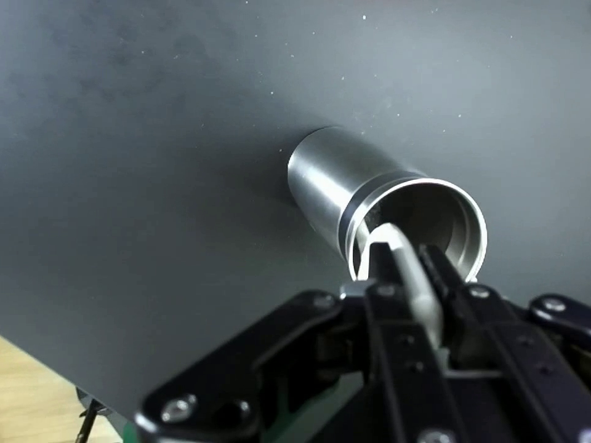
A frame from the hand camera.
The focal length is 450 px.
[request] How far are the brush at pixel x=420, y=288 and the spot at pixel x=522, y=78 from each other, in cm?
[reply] around 43.3 cm
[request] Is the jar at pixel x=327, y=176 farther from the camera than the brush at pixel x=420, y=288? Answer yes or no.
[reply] yes
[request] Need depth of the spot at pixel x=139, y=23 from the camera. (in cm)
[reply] around 41.2 cm
